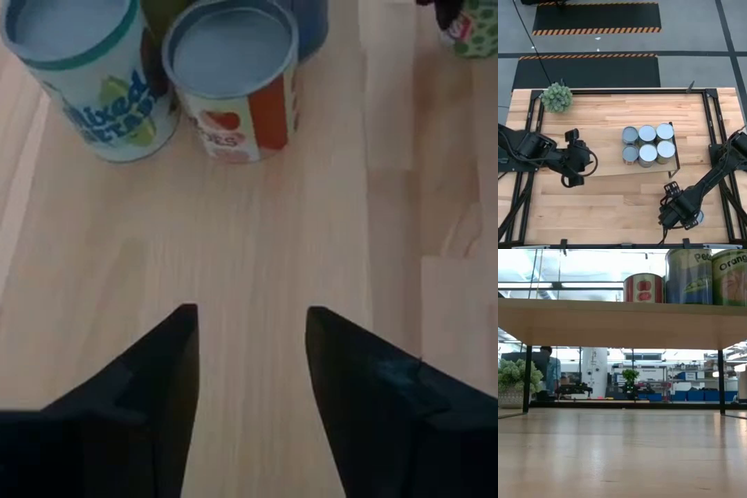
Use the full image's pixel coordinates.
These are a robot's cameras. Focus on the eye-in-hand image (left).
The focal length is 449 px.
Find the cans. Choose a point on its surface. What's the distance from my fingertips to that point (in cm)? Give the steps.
Where the fingertips would meet: at (261, 331), depth ~ 11.0 cm
Cans: at (231, 76), depth ~ 20.8 cm
Ahead = object depth - fingertip depth = 20.8 - 11.0 = 9.8 cm
Right of the fingertips ~ -0.5 cm
Down from the fingertips ~ -10.1 cm
Distance = sqrt(ahead**2 + right**2 + down**2) = sqrt(9.8**2 + (-0.5)**2 + (-10.1)**2) = 14.1 cm
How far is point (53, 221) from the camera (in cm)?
26.1
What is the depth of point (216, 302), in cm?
22.7
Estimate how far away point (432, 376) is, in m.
0.070
